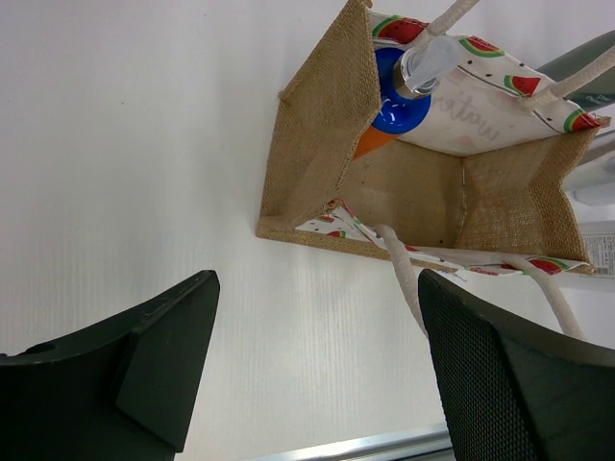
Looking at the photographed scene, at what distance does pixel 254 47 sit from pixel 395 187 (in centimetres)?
19.4

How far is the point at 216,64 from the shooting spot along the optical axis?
340 mm

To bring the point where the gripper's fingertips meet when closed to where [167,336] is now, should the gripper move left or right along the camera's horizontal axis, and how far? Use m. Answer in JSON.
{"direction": "left", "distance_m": 0.040}

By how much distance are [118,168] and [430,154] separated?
302mm

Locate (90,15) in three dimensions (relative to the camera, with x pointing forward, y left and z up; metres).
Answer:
(0.308, 0.184, 0.179)

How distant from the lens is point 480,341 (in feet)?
0.294

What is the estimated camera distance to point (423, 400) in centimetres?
38.4

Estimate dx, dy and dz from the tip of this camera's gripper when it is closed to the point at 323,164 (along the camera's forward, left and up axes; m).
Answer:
(0.103, -0.006, 0.064)

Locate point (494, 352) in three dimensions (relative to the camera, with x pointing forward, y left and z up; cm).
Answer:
(8.3, -4.0, -2.7)

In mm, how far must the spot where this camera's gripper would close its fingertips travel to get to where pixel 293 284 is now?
201

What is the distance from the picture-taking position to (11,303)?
0.274 meters

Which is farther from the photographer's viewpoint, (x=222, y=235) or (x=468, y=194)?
(x=468, y=194)

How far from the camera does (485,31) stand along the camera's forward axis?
0.453 m

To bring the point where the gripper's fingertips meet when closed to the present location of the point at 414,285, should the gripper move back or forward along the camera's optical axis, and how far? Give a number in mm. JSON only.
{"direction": "forward", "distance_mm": 38}

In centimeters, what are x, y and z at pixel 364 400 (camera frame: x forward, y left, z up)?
(36.2, -5.1, -16.4)

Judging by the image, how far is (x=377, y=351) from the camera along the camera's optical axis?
371 millimetres

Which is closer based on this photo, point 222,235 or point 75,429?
point 75,429

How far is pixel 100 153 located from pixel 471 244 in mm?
343

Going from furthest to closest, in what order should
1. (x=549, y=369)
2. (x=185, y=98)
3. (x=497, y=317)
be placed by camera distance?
(x=185, y=98) → (x=497, y=317) → (x=549, y=369)

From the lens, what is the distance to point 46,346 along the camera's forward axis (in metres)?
0.075

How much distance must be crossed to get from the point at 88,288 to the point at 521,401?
0.308m

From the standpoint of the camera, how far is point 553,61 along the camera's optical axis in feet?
1.444

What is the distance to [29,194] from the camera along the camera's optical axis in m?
0.283

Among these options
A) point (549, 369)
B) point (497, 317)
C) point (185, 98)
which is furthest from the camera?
point (185, 98)

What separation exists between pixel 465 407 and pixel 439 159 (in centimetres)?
34.2

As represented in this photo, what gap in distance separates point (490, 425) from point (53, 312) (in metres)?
0.310

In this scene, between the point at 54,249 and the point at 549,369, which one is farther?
the point at 54,249
